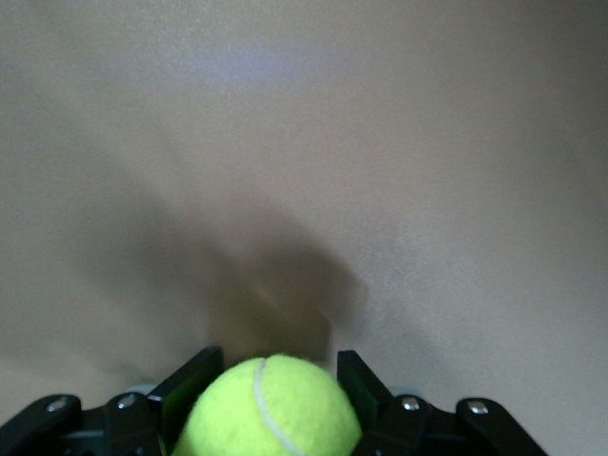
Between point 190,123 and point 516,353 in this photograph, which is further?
point 516,353

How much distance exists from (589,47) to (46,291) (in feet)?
0.74

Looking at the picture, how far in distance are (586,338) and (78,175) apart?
23.4 centimetres

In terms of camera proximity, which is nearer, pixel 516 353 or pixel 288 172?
pixel 288 172

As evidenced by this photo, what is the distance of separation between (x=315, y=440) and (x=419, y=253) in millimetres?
83

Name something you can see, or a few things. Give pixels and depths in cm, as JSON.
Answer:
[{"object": "tennis ball", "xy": [268, 409], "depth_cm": 10.6}]

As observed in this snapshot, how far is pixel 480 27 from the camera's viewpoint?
0.445 feet

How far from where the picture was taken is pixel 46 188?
122 mm

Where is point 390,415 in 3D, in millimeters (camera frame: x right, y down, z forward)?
(24, 53, 104)

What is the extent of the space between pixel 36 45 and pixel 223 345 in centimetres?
12.0

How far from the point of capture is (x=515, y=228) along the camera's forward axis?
0.519ft

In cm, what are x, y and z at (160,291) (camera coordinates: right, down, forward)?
(-5.5, 2.3, 13.7)

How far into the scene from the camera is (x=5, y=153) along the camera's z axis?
0.12 m

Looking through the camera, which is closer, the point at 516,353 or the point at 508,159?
the point at 508,159

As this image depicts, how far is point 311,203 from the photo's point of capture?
0.14m

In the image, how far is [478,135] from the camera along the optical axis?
14.5 cm

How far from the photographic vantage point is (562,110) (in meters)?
0.15

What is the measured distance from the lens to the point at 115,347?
0.14m
